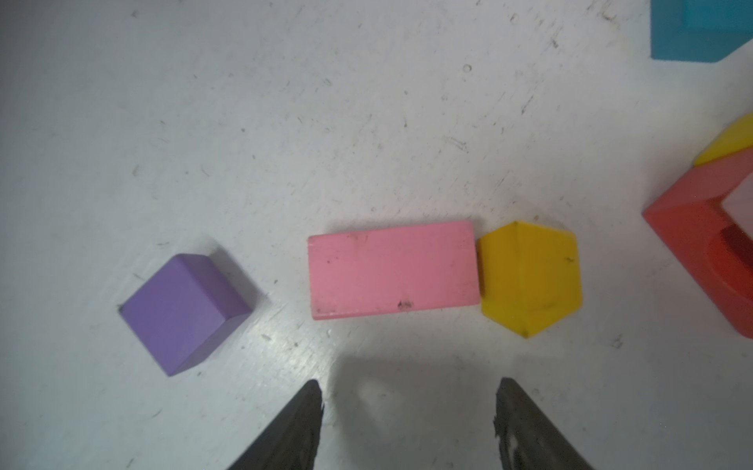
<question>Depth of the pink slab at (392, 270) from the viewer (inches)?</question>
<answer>It's 3.4 inches away.</answer>
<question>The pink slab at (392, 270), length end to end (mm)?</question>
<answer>Roughly 56 millimeters.</answer>
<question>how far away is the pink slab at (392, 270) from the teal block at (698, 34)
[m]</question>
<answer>0.139 meters</answer>
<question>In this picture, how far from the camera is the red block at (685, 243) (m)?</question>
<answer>The depth is 0.095 meters.</answer>
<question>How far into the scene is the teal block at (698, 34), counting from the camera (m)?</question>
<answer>0.097 meters from the camera.</answer>
